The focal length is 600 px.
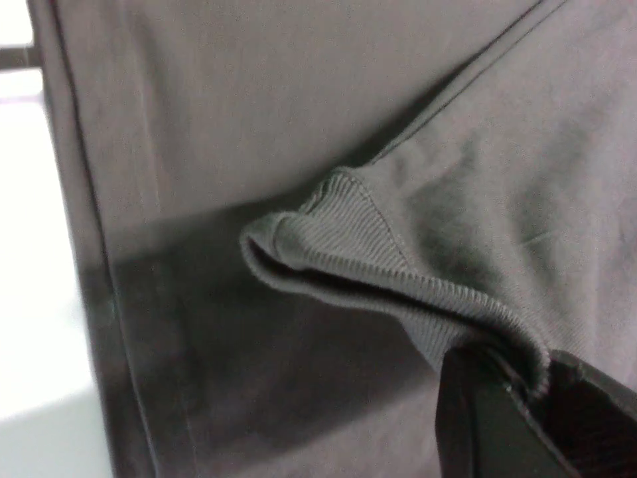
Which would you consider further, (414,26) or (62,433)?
(414,26)

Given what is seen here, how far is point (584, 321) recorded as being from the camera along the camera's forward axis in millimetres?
310

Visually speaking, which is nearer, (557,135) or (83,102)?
(83,102)

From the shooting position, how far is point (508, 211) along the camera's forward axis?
0.914 feet

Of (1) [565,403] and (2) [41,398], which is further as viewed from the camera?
(2) [41,398]

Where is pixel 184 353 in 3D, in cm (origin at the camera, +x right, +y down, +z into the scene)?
(-5.0, 4.2, 21.9)

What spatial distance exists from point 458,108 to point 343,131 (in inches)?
2.36

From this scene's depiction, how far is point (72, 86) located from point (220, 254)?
0.078 metres

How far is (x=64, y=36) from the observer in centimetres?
19.5

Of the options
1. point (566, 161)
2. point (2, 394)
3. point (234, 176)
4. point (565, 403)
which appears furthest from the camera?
point (566, 161)

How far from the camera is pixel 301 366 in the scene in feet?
0.801

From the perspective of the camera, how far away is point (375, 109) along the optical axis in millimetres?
257

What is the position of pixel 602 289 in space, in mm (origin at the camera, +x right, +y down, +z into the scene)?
(147, 26, 323)

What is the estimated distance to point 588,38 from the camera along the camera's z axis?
1.046ft

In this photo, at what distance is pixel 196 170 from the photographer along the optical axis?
0.220 metres

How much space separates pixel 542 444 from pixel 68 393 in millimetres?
162

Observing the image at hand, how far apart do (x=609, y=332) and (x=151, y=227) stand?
0.792 feet

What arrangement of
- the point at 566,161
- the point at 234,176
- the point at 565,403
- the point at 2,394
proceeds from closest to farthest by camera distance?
the point at 565,403 < the point at 2,394 < the point at 234,176 < the point at 566,161

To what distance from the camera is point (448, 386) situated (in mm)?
114

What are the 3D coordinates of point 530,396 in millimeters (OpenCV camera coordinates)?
(37, 28, 109)

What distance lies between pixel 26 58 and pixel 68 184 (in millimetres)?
42

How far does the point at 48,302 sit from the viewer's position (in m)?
0.195

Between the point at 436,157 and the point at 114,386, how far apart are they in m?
0.160
